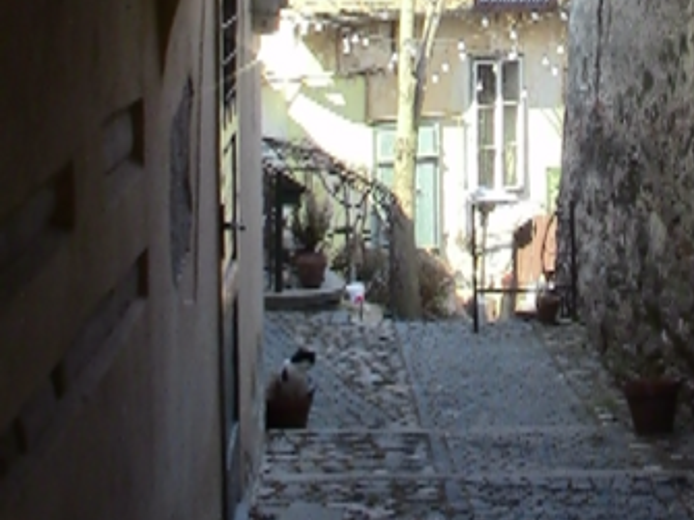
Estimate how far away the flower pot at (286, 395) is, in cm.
936.7
